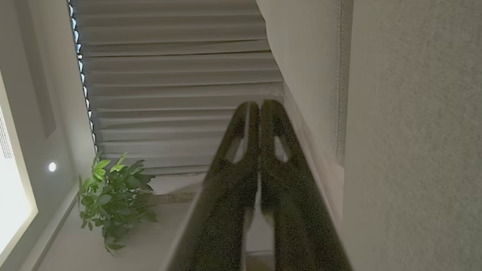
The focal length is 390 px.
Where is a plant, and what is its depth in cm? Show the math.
Position in the image: (113, 197)
Endpoints: (82, 209), (149, 199)
Size in the image = √((149 - 82)² + (209 - 199)²) = 68 px
Physical size ≈ 58.1 cm
Depth = focal length · physical size / size in the image = 390 · 58.1 / 68 = 333.2 cm
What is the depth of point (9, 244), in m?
2.937
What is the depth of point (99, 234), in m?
3.484
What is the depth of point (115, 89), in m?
3.954
